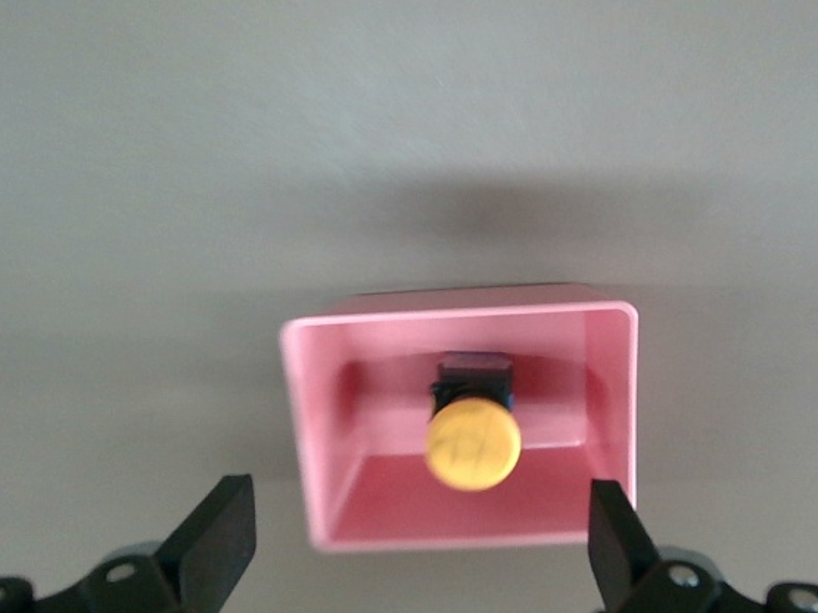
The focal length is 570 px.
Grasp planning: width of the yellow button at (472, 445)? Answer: 3.8 centimeters.
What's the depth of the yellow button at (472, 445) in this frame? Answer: 23.1 centimeters.
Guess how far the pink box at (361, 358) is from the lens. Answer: 31.7 centimeters.
